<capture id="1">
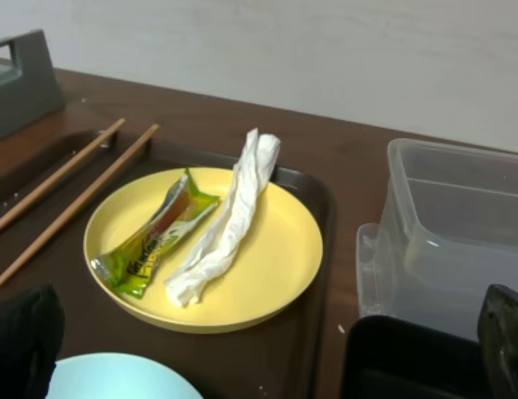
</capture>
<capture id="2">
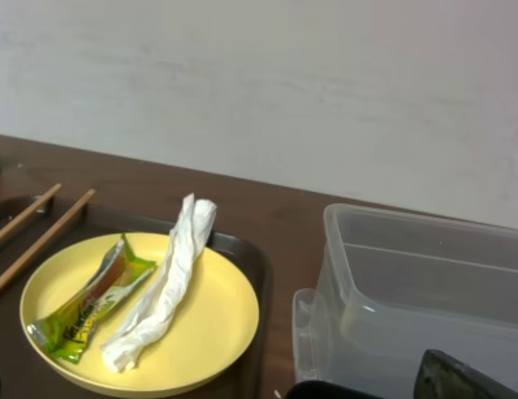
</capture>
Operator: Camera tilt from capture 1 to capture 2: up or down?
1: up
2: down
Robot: 1
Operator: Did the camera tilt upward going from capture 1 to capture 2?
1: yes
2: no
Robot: 1
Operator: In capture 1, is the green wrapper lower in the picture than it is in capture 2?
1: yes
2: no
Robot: 2
